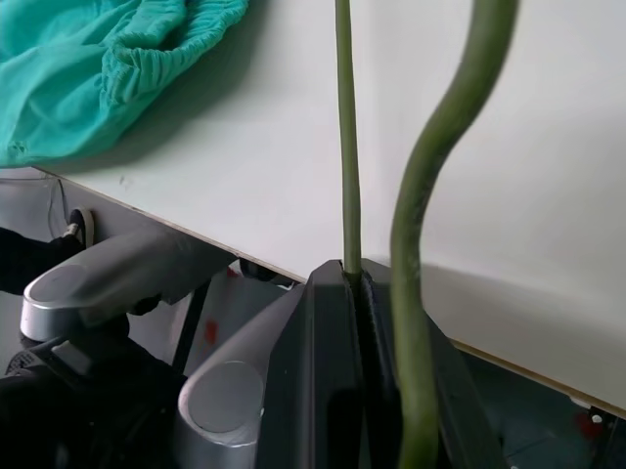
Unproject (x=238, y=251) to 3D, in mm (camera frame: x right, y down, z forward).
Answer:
(-27, 6, 149)

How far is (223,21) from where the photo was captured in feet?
0.470

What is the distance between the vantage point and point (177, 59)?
0.144 meters

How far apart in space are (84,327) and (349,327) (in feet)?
1.169

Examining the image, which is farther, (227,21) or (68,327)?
(68,327)

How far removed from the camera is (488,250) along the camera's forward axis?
0.103m

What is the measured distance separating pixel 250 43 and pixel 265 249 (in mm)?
82

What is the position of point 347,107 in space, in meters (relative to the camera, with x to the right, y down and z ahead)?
(0.009, -0.028, 0.086)

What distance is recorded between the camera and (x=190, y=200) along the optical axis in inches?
6.40

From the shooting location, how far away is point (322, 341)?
0.207ft

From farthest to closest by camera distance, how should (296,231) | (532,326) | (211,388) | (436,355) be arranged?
(211,388), (296,231), (532,326), (436,355)

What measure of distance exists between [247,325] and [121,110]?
0.212m

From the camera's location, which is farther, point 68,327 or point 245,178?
point 68,327

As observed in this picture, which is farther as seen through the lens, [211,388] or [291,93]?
[211,388]

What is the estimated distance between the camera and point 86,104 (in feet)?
0.506

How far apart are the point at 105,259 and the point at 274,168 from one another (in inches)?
12.70

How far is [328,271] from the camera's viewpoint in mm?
83

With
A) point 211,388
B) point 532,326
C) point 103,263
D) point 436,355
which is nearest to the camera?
point 436,355

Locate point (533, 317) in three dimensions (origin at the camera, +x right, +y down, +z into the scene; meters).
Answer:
(0.058, 0.021, 0.098)

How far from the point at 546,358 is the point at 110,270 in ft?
1.285

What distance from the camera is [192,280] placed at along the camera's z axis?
48.5 centimetres

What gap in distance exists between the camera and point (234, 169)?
152 mm

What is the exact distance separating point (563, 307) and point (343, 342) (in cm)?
6.6
